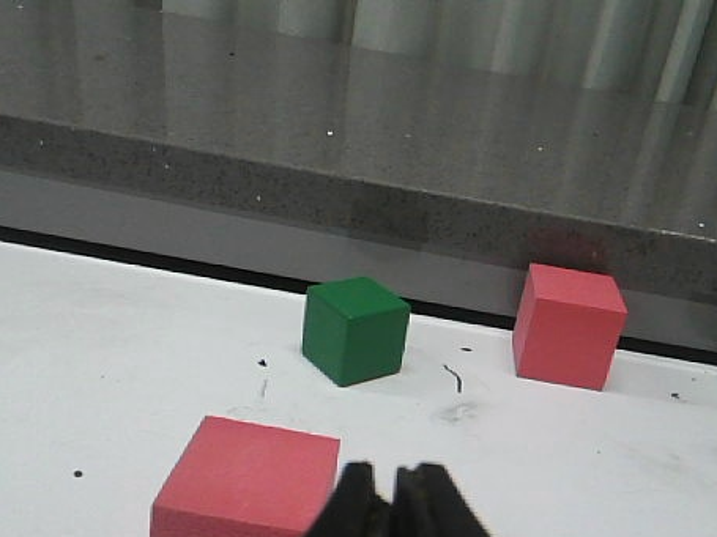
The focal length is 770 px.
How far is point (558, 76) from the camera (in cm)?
111.1
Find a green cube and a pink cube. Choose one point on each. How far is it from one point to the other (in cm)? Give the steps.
Green cube: at (355, 318), depth ≈ 45.7 cm
Pink cube: at (571, 314), depth ≈ 49.5 cm
Gap in the image plane ≈ 13.6 cm
Depth gap = 49.5 - 45.7 = 3.8 cm
Total distance = √(gap in the image plane² + depth gap²) = √(13.6² + 3.8²) = 14.1 cm
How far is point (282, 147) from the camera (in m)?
0.583
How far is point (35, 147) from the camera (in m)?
0.556
